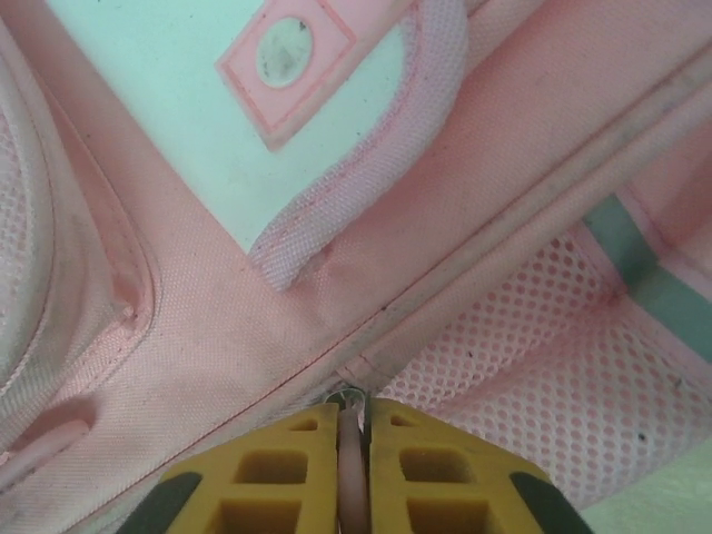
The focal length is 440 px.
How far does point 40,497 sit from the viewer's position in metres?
0.13

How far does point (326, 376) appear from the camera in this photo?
0.11 meters

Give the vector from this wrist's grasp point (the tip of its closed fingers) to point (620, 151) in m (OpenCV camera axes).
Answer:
(0.053, -0.057, -0.006)

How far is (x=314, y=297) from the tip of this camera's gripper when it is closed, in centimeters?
3.1

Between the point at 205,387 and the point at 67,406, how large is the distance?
43mm

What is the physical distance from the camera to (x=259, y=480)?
72 mm

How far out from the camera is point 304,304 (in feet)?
0.35

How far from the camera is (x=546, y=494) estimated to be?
0.06m

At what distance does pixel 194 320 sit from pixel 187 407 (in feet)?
0.07

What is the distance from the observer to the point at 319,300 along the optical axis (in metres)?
0.11

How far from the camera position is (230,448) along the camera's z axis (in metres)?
0.07

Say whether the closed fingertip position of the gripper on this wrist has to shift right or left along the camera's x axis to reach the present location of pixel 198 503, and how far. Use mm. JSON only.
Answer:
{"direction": "left", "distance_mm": 21}

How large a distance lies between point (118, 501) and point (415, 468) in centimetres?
10.2

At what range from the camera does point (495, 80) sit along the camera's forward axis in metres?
0.09

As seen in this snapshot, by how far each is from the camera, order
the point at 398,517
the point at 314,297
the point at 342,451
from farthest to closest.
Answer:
the point at 314,297 → the point at 342,451 → the point at 398,517

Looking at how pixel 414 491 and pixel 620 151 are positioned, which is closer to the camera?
pixel 414 491

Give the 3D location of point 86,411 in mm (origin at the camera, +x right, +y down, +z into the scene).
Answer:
(-74, 41, 120)

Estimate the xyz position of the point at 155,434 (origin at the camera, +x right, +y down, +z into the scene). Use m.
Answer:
(-0.054, 0.046, 0.117)

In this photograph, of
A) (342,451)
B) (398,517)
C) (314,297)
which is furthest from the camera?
(314,297)

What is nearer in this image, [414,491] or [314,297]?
[414,491]

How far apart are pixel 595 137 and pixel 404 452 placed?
0.233 ft

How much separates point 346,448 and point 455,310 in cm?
4.0

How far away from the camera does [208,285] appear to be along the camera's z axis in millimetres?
114

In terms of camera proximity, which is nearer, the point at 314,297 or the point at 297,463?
the point at 297,463

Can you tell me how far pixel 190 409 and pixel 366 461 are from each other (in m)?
0.06

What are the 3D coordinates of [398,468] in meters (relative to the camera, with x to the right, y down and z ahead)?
(0.007, 0.030, 0.064)
